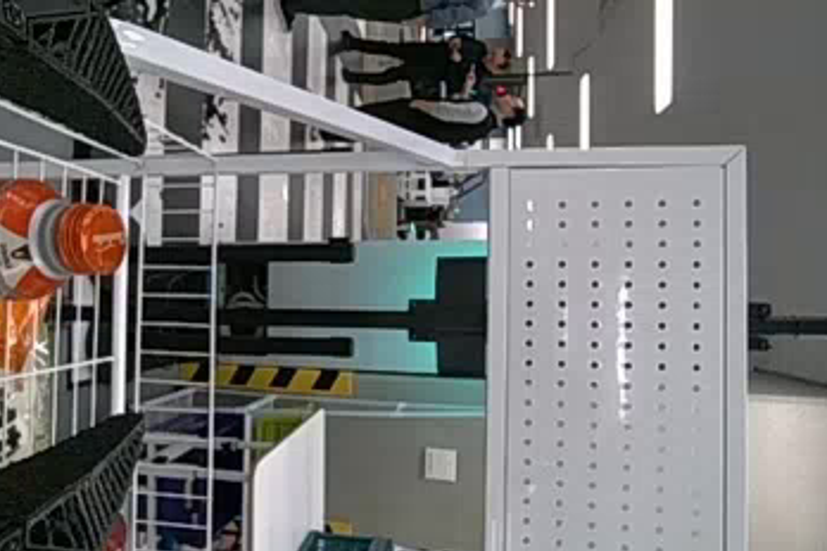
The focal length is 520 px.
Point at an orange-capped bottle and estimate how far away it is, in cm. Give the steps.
Location: (8, 238)
Edges: (23, 181), (23, 298)
Apparent size = 298 − 181 = 117 px
Actual size ≈ 6.4 cm
Depth = focal length × actual size ÷ apparent size = 520 × 6.4 ÷ 117 = 28.4 cm
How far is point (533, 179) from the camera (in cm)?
42.0
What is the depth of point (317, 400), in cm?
213.6
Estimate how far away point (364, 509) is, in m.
2.132
